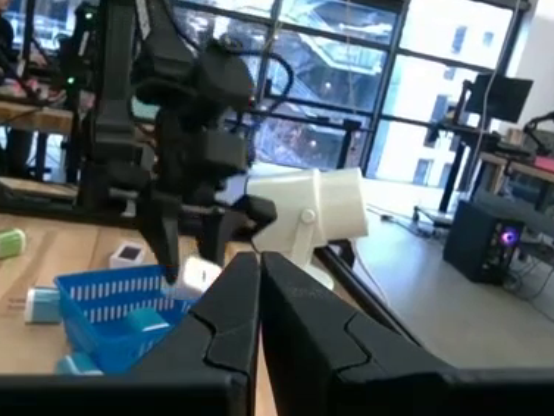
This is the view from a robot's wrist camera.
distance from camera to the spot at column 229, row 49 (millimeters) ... 454
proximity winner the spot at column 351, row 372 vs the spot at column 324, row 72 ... spot at column 351, row 372
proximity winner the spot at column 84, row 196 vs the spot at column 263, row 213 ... spot at column 263, row 213
